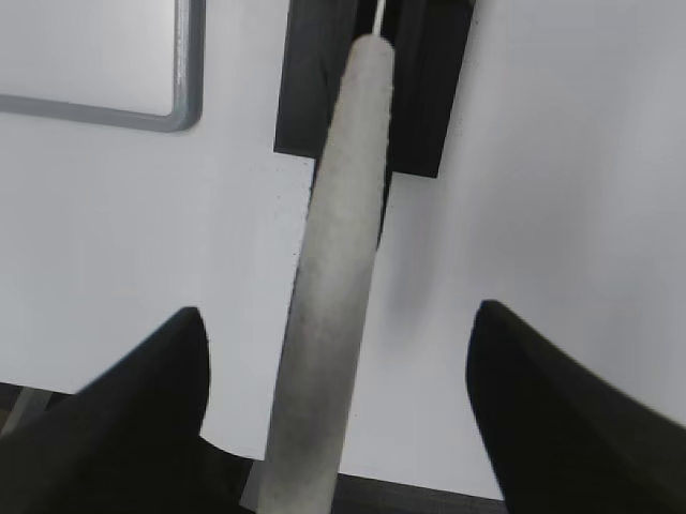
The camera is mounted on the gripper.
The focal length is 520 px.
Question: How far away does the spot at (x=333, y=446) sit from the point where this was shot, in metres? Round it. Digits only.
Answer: 0.13

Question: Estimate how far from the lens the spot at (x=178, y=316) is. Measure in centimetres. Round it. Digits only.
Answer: 11

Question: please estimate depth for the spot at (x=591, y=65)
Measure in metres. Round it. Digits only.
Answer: 0.23

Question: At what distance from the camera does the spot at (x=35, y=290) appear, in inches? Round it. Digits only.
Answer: 11

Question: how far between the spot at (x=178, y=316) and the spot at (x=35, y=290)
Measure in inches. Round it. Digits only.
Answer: 9

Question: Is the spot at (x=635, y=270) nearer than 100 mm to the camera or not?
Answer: No

